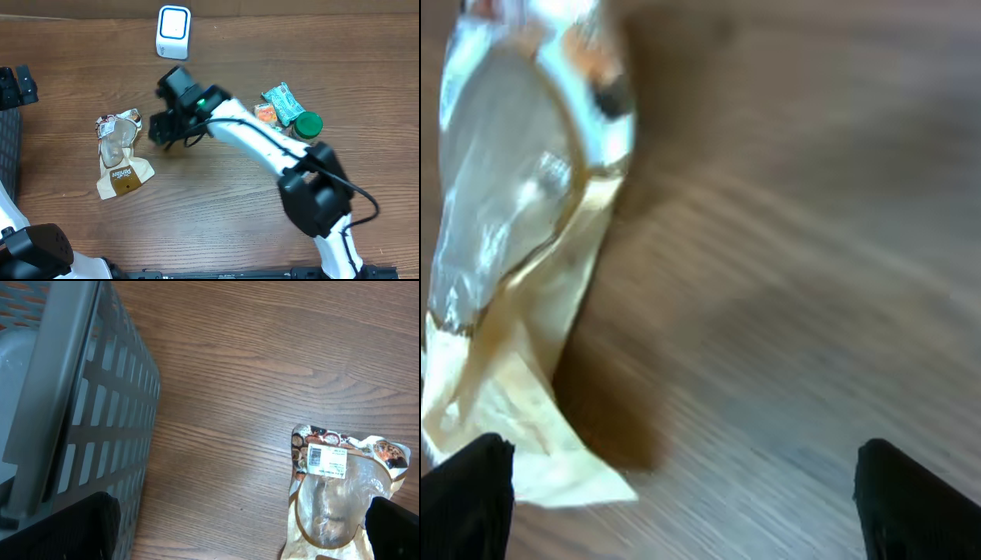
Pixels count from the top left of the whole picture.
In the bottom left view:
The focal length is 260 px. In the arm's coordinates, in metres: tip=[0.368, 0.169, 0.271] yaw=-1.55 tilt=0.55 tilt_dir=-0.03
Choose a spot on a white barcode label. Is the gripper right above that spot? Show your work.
White barcode label: at (326, 458)
Spot straight below the gripper: (234, 458)
Error right in the picture ≈ 0.120 m
Error up in the picture ≈ 0.005 m
Picture right, in the arm's axes = (cos(yaw), sin(yaw)) = (cos(-1.55), sin(-1.55)) = (0.021, -1.000)
Picture up, in the arm's axes = (-sin(yaw), cos(yaw)) = (1.000, 0.021)
Move = error right × picture right + error up × picture up = 0.120 × (0.021, -1.000) + 0.005 × (1.000, 0.021) = (0.008, -0.120) m
New position = tip + move = (0.368, 0.169) + (0.008, -0.120) = (0.376, 0.049) m
Distance to move = √(0.008² + (-0.120)²) = 0.120 m
Lined up (within 0.02 m)? 0.120 ≥ 0.02, so no
